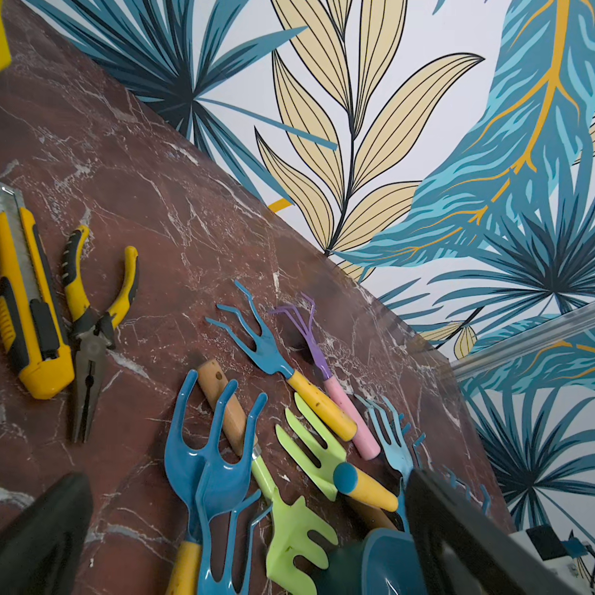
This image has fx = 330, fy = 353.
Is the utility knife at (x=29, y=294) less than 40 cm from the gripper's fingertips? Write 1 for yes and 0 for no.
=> 1
